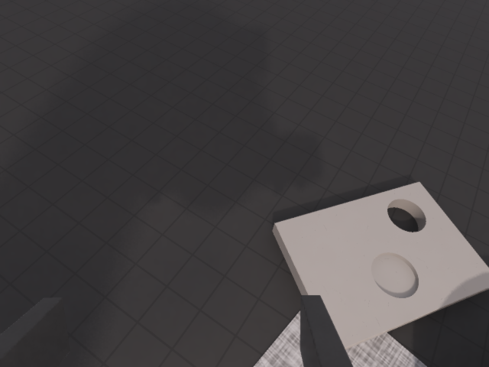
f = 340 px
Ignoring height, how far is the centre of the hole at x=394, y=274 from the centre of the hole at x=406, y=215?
Approximately 0.056 m.

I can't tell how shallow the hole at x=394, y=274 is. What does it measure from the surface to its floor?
Approximately 0.004 m.

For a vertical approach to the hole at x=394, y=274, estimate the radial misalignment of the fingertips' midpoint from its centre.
Approximately 0.152 m.

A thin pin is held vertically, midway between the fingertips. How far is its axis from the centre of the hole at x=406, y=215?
Approximately 0.198 m.

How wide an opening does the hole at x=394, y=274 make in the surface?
Approximately 0.034 m.

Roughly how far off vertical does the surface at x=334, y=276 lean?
Approximately 90°.

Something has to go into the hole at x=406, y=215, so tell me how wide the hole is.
Approximately 0.032 m.

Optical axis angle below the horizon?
Approximately 53°.

